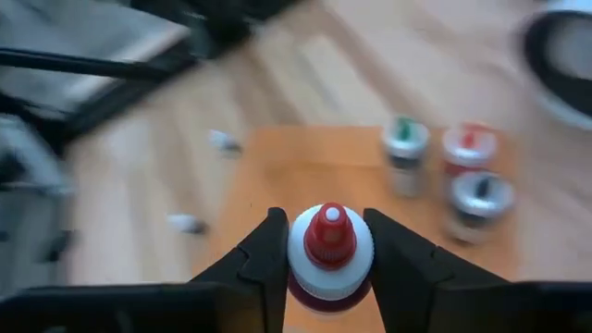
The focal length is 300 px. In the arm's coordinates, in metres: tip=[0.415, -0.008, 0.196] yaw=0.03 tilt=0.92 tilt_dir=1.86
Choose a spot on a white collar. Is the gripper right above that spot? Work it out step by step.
White collar: at (331, 279)
Where the gripper would land: (325, 219)
Gap right in the picture ≈ 0.004 m
Gap up in the picture ≈ -0.024 m
Picture right, in the arm's axes = (cos(yaw), sin(yaw)) = (cos(0.03), sin(0.03)) = (1.000, 0.030)
Picture up, in the arm's axes = (-sin(yaw), cos(yaw)) = (-0.030, 1.000)
Move = gap right × picture right + gap up × picture up = 0.004 × (1.000, 0.030) + (-0.024) × (-0.030, 1.000) = (0.005, -0.024) m
New position = tip + move = (0.415, -0.008) + (0.005, -0.024) = (0.420, -0.032) m
Length of the move = √(0.005² + (-0.024)²) = 0.025 m
Lined up (within 0.02 m)? 0.025 ≥ 0.02, so no
